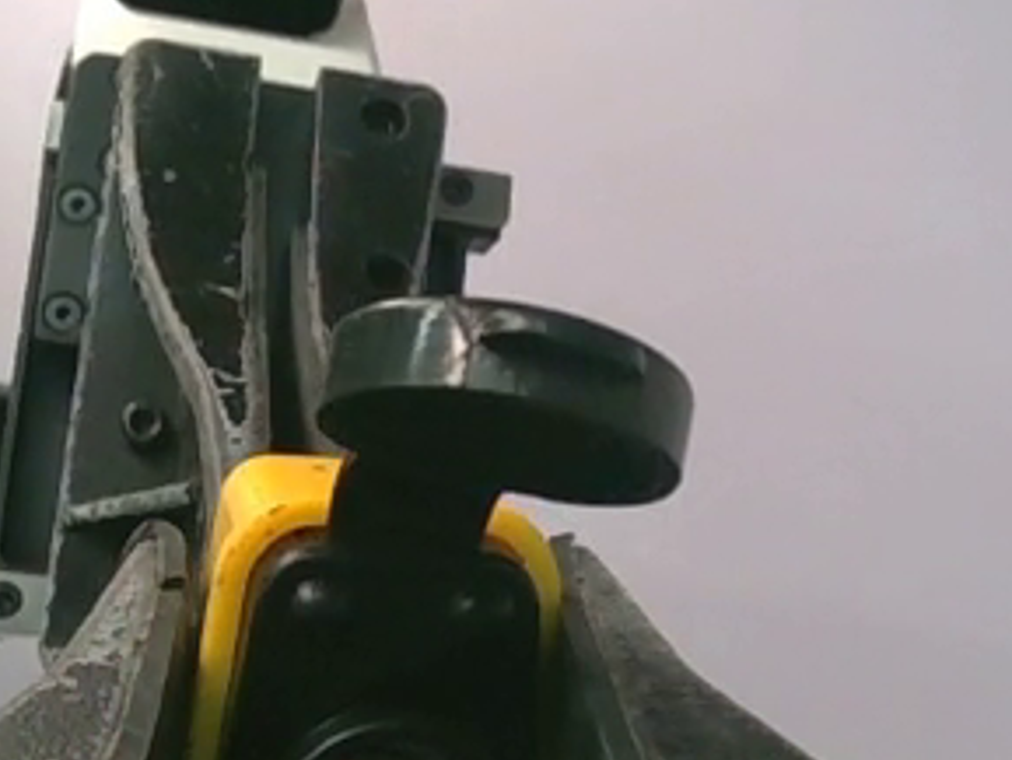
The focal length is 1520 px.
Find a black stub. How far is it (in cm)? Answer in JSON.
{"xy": [484, 394], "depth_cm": 9.8}
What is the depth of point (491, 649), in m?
0.11
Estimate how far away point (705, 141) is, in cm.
75.4
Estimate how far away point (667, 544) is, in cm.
77.7
